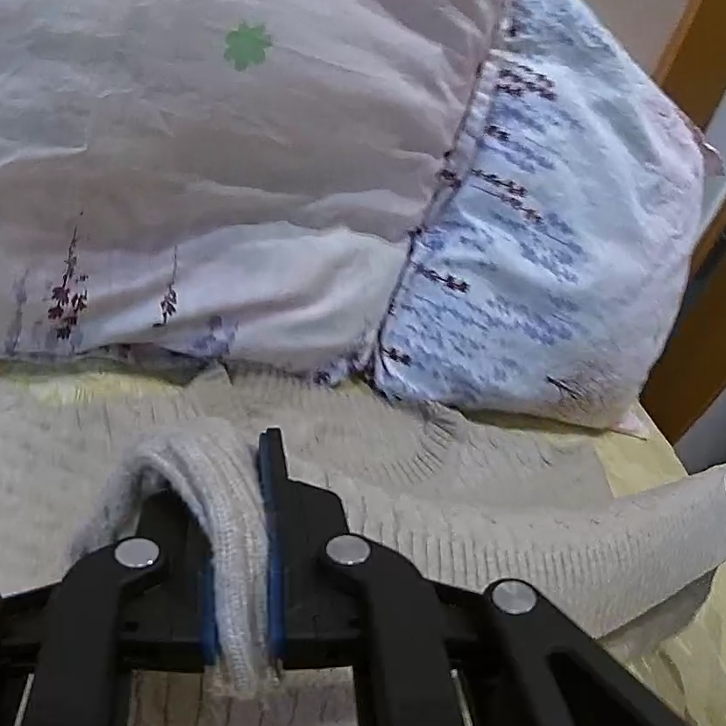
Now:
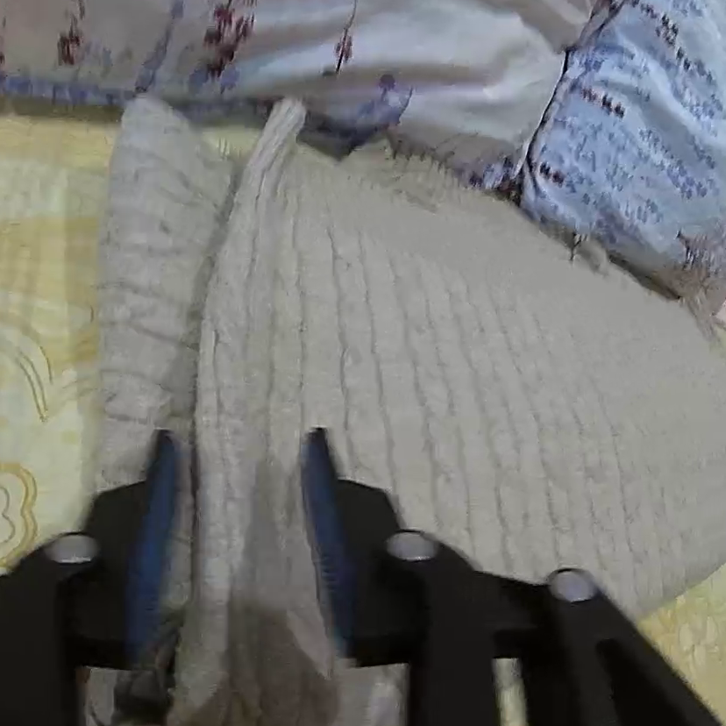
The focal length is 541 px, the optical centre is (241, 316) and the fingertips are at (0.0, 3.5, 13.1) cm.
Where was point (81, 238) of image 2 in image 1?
out of view
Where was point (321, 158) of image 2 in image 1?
[167, 388]
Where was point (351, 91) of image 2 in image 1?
[182, 333]
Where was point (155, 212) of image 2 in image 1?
[3, 476]
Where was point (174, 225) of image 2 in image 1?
[17, 484]
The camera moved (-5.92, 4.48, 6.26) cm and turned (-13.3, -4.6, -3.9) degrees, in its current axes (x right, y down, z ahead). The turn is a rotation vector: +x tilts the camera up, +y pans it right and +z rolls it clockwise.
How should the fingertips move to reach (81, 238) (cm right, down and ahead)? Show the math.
In image 1: out of view, so can't triangulate
Depth by eye ≈ 18.1 cm
Right of the camera ≈ -5.5 cm
Down from the camera ≈ -2.7 cm
Offset = (right, down, depth) - fingertips = (-5.5, -2.7, 18.1) - (0.0, 3.5, 13.1) = (-5.5, -6.2, 5.0) cm
Is that point where the fingertips would close? no
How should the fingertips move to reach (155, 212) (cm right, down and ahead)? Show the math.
In image 1: (3, 476)
Lens distortion: too large to triangulate
Depth by eye ≈ 15.6 cm
Right of the camera = (x - centre x) * depth / focal length = (155 - 241) * 15.6 / 541 = -2.5 cm
Down from the camera = (y - centre y) * depth / focal length = (212 - 316) * 15.6 / 541 = -3.0 cm
Offset = (right, down, depth) - fingertips = (-2.5, -3.0, 15.6) - (0.0, 3.5, 13.1) = (-2.5, -6.5, 2.5) cm
Is that point where the fingertips would close? no
